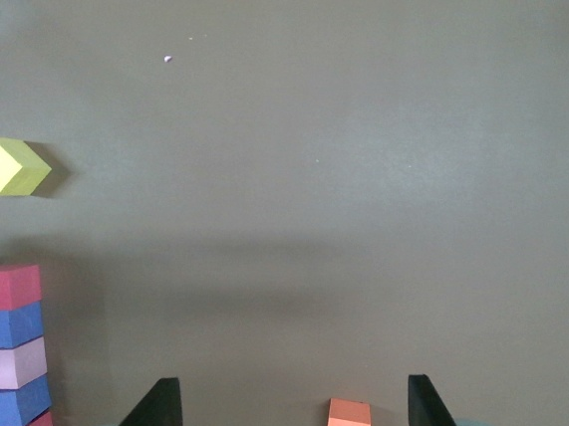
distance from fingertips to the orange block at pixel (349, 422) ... 449 mm
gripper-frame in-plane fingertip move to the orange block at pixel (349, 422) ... 55 mm to the right, 250 mm down
